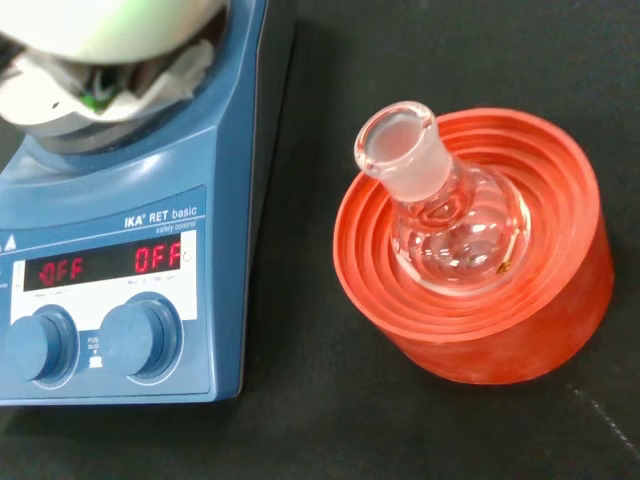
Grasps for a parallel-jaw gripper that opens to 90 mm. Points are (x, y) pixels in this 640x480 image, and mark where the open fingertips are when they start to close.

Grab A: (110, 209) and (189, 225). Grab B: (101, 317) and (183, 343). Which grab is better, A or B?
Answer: B

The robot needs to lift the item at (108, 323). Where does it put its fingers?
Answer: [[126, 401], [150, 278]]

